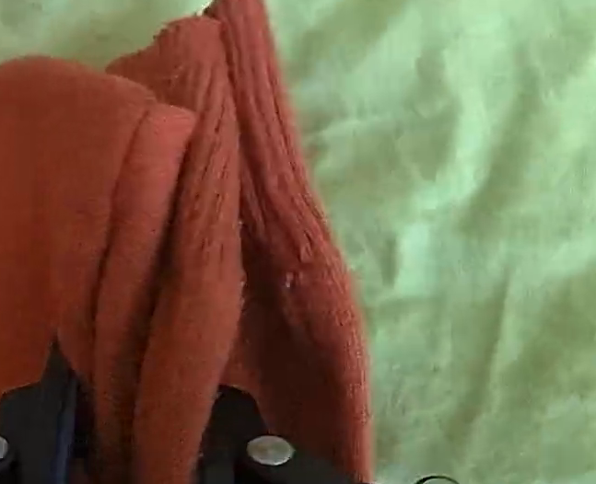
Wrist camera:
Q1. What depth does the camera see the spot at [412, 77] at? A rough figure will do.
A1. 129 mm

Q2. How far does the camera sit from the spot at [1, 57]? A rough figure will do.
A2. 205 mm

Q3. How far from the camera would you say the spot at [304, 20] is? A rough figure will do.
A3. 145 mm

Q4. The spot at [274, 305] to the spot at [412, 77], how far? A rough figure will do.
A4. 61 mm

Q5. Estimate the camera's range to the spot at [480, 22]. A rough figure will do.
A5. 123 mm

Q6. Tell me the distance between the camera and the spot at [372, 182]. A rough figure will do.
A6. 131 mm

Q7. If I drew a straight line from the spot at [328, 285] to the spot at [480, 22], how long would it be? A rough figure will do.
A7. 71 mm

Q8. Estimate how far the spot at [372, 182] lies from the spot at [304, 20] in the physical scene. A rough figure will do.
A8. 49 mm

